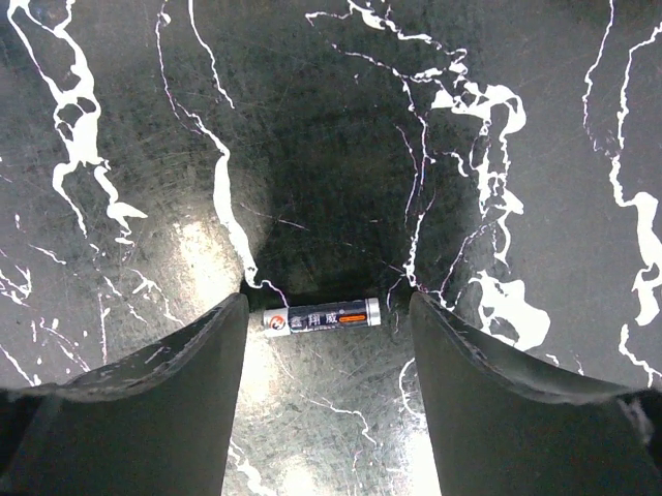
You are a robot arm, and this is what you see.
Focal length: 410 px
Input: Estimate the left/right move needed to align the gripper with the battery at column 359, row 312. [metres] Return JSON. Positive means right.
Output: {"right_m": 0.010}
